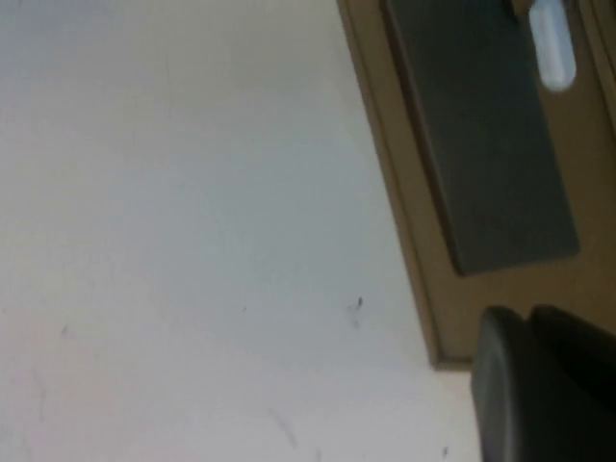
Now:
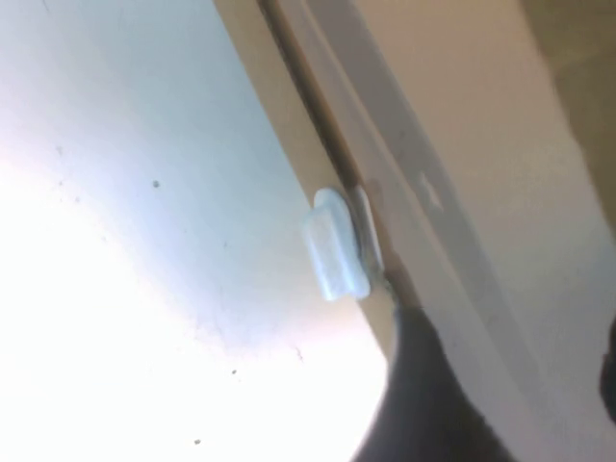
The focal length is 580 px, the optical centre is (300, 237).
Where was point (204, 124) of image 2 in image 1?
[66, 167]
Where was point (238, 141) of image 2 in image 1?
[112, 191]
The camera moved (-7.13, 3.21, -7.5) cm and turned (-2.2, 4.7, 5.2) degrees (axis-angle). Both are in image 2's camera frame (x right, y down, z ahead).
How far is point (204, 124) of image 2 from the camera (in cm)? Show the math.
Same point in image 1: (66, 167)
Lens distortion: small
Without the rotation = (66, 167) rotated by (2.2, -4.7, -5.2) degrees = (1, 166)
Disparity in x = 1 − 204 = -203 px
Pixels from centre = 1 − 300 = -299 px
Depth = (focal length × move right − pixels from centre × move ahead) / disparity = (580 × (-7.13) − (-299) × (-7.5)) / (-203) = (-4135.4 − 2242.5) / (-203) = -6377.9 / (-203) = 31.4 cm
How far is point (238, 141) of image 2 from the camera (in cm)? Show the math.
Same point in image 1: (112, 191)
Lens distortion: small
Without the rotation = (112, 191) rotated by (2.2, -4.7, -5.2) degrees = (53, 187)
Disparity in x = 53 − 238 = -185 px
Pixels from centre = 53 − 300 = -247 px
Depth = (focal length × move right − pixels from centre × move ahead) / disparity = (580 × (-7.13) − (-247) × (-7.5)) / (-185) = (-4135.4 − 1852.5) / (-185) = -5987.9 / (-185) = 32.4 cm
